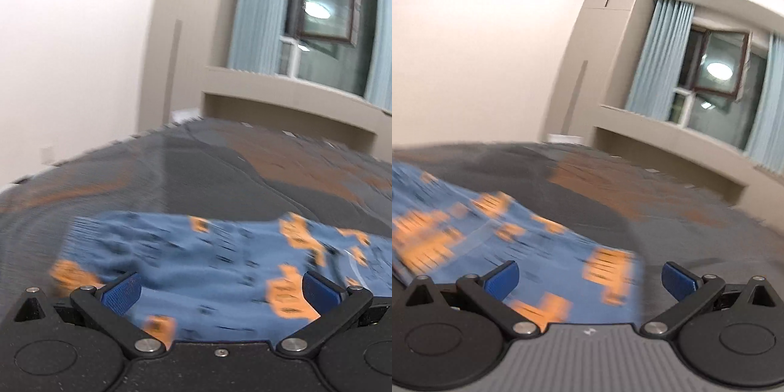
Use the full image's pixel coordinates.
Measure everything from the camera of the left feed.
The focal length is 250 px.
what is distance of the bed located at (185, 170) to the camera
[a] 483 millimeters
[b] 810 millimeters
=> a
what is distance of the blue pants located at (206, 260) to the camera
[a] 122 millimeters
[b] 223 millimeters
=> b
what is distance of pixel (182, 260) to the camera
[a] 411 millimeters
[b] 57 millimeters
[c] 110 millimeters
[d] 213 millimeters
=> d
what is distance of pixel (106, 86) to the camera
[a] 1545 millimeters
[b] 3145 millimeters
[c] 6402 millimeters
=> a
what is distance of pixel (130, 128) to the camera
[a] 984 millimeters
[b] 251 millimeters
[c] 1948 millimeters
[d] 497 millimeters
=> c
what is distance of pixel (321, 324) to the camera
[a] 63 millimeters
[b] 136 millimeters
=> a
